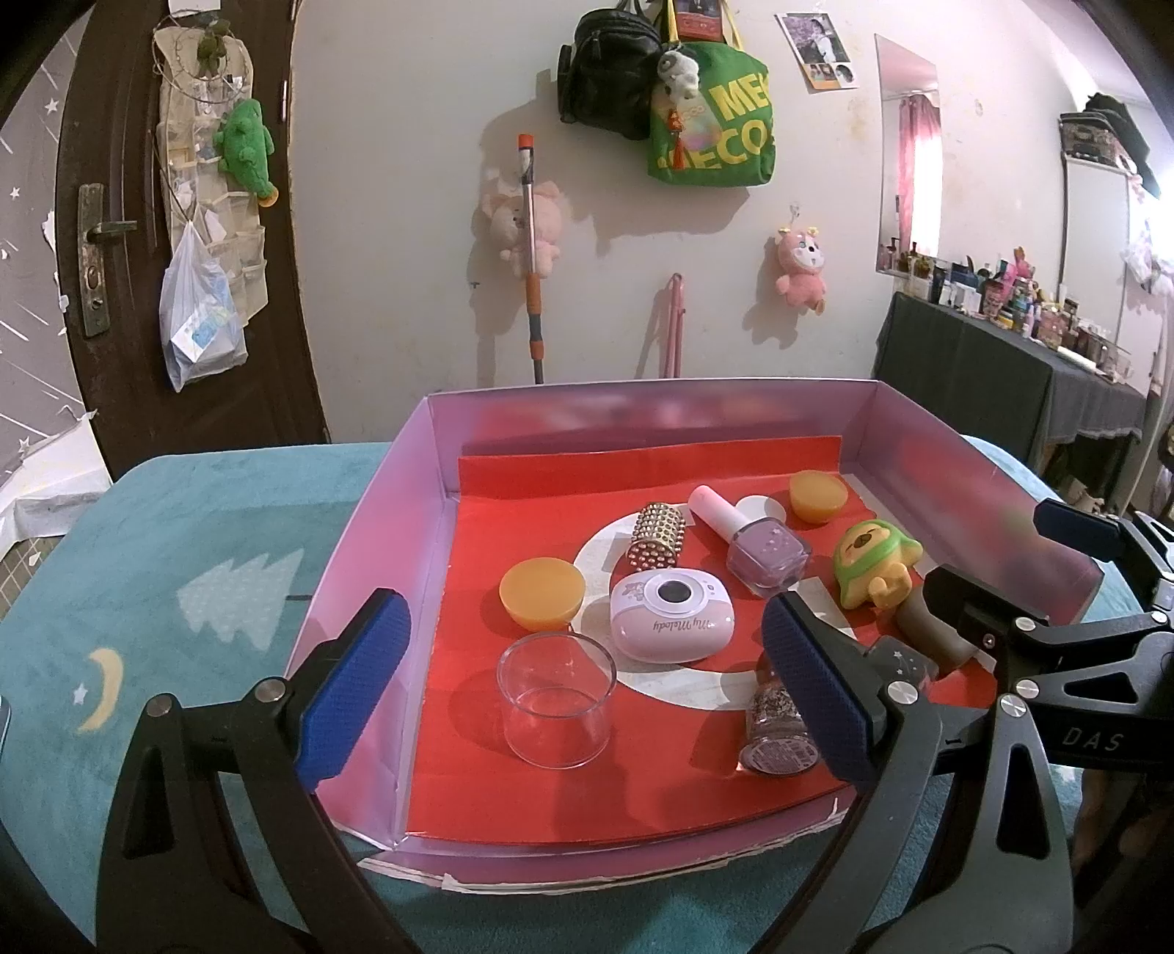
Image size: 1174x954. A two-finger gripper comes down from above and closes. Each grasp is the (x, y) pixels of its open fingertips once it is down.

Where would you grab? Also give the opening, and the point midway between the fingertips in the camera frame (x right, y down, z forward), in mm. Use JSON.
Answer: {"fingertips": [[682, 499], [801, 587]], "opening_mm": 90, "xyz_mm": [81, 38, 228]}

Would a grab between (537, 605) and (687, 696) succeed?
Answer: No

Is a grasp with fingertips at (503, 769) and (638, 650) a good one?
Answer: No

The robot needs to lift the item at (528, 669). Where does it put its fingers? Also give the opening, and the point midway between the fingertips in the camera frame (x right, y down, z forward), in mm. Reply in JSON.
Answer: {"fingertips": [[476, 704], [645, 684]], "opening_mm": 63, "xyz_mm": [-8, 84, 152]}

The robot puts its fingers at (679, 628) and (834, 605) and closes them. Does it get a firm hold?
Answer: No

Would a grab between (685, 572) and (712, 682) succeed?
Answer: Yes

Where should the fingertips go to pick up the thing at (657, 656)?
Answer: [[591, 616], [745, 628]]

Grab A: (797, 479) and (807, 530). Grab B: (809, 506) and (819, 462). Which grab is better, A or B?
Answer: A

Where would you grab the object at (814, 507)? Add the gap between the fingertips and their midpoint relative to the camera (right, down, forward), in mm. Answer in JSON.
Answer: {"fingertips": [[770, 491], [858, 519]], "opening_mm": 59, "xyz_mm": [140, 22, 249]}

